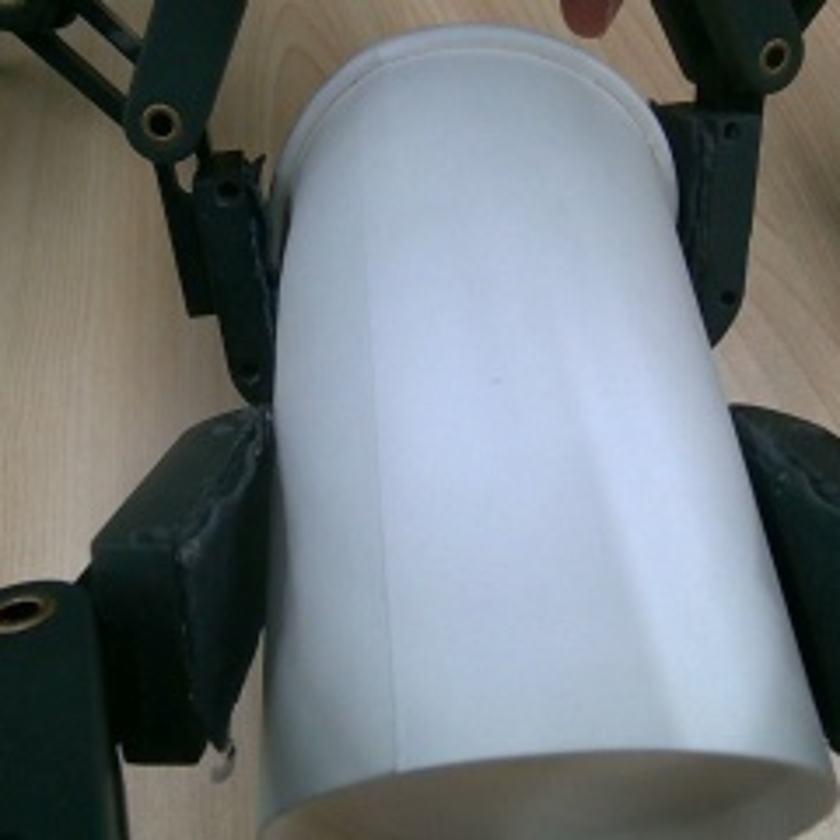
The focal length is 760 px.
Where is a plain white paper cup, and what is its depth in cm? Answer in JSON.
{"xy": [537, 687], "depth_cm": 5.7}
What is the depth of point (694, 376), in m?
0.080
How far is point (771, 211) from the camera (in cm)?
22.1
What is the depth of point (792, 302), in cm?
20.5
